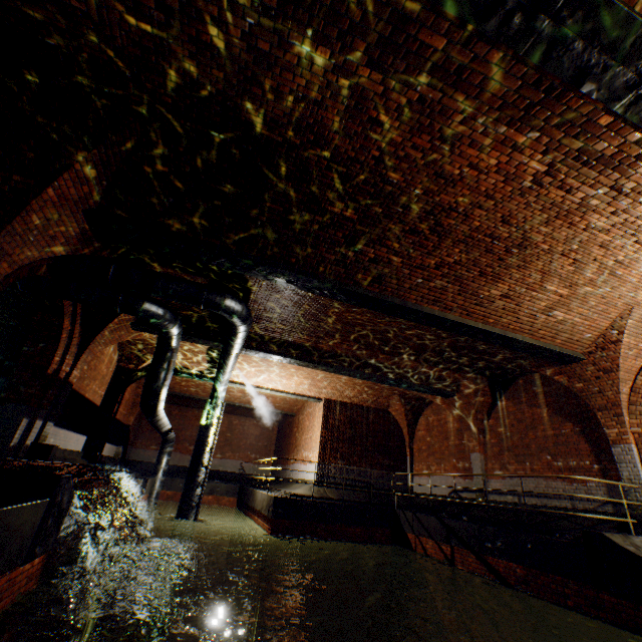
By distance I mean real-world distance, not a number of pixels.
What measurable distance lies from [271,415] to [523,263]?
68.2ft

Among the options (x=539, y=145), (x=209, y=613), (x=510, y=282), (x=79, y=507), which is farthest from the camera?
(x=209, y=613)

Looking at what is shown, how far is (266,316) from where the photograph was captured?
948 cm

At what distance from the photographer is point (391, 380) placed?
40.0 feet

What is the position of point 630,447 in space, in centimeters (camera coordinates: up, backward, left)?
(-317, -803, -774)

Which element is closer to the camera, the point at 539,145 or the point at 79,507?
the point at 539,145

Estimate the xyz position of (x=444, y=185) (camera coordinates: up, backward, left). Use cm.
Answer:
(207, -488, -188)

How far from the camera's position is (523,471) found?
10703mm

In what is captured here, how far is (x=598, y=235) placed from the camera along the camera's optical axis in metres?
5.41

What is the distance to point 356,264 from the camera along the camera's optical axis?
21.4 feet

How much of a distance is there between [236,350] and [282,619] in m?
8.80

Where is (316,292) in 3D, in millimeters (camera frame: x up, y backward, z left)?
(634, -7113, 100)

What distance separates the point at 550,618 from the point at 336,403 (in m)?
10.5

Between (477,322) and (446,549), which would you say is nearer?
(477,322)

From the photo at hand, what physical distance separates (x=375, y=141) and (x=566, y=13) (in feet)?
7.00

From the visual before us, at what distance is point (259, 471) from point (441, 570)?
50.9 ft

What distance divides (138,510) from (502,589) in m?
13.3

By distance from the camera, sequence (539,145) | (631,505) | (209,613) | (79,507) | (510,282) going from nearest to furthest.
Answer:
(539,145)
(79,507)
(510,282)
(631,505)
(209,613)

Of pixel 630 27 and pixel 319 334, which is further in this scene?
pixel 319 334

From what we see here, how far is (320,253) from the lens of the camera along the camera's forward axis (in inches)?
249

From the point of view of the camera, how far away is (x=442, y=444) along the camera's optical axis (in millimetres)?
14539

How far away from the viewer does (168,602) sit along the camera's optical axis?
11203 mm

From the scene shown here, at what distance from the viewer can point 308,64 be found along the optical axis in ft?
11.8
